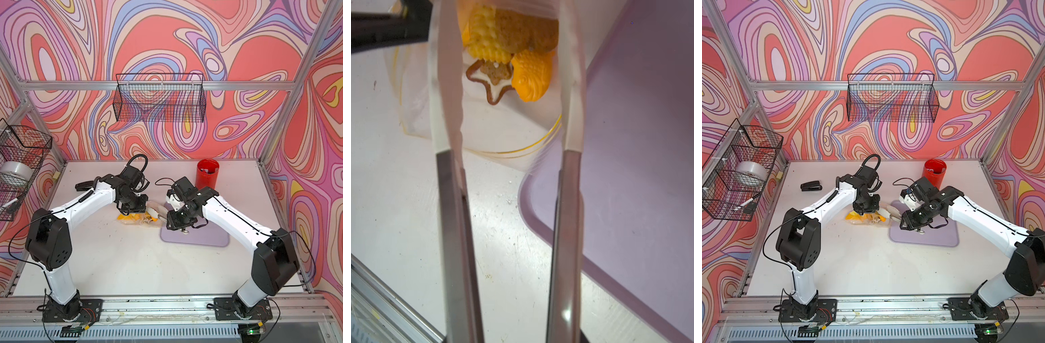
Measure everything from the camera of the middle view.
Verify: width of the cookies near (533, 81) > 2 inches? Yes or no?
No
